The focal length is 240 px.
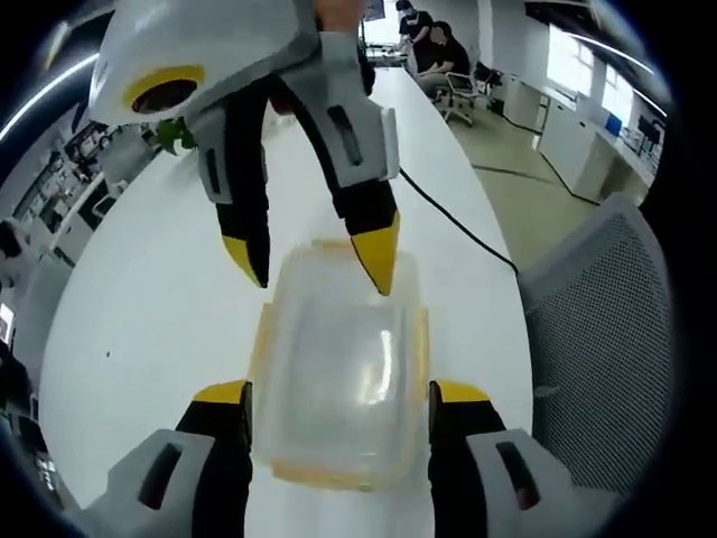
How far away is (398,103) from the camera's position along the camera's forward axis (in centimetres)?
58.8

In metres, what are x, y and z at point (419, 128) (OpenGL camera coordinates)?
(0.161, 0.334, -0.469)

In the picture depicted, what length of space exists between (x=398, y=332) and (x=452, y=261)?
0.352 ft

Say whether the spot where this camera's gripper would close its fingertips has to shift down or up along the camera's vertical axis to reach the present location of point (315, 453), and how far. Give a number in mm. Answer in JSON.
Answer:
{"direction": "down", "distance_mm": 98}

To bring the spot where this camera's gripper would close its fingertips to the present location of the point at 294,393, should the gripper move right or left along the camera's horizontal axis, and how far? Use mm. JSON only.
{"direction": "left", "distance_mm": 48}

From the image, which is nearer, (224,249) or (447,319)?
(447,319)

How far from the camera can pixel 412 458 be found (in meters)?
0.152

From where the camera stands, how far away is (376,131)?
0.077 m

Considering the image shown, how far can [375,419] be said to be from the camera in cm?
16.5

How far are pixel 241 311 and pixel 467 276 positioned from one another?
26.3cm

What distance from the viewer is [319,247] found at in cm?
29.3

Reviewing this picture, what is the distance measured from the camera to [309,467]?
14.4cm

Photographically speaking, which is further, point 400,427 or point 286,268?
point 286,268

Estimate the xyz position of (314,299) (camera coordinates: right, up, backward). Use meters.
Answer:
(-0.040, -0.031, -0.253)

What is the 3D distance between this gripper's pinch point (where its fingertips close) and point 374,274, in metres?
0.051

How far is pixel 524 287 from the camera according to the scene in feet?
0.746

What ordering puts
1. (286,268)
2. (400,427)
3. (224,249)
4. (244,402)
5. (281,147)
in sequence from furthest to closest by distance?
(281,147) → (224,249) → (286,268) → (400,427) → (244,402)

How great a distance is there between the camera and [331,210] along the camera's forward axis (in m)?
0.329

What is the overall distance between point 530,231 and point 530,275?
1.518 metres

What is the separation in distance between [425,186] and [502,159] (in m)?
2.199

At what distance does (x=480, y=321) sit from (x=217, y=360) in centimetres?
28.5

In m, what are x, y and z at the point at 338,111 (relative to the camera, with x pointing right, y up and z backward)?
(-0.004, 0.058, -0.073)

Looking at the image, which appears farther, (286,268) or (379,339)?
(286,268)

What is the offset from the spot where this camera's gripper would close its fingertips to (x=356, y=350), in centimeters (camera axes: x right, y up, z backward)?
(0.8, -2.4, -9.2)

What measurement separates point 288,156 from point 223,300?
0.330 meters

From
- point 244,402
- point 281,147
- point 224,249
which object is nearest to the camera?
point 244,402

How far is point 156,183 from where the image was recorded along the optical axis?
0.545 metres
